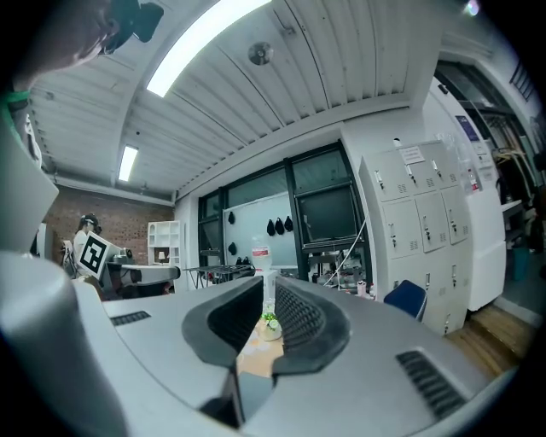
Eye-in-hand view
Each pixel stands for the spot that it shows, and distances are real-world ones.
Find the distance between the spot at pixel (347, 203) and the spot at pixel (309, 239). Round it. Tell me briefly.
roughly 81 cm
Find the distance between the spot at pixel (287, 178) and the spot at pixel (192, 220). Round it. Tell me briefly.
roughly 276 cm
Find the distance between the spot at pixel (201, 218) and the spot at pixel (325, 270). Round it. Tell me briefly.
roughly 323 cm
Could you figure out which of the spot at pixel (347, 203) and the spot at pixel (201, 218) is farther away? Tell me briefly.
The spot at pixel (201, 218), it's more distant.
Range to the spot at pixel (325, 270)? Round it. Tell me briefly.
The spot at pixel (325, 270) sits about 180 cm away.
For this image, determine the depth of the spot at pixel (192, 220). Round it. Tell me briefly.
About 320 cm.
Please tell me the depth of the spot at pixel (309, 239) as seen from the camera. Round it. Tell me briefly.
That's 203 cm.
In terms of depth, which comes first from the camera: the spot at pixel (287, 178) or the spot at pixel (229, 177)? Tell me briefly.
The spot at pixel (287, 178) is nearer the lens.
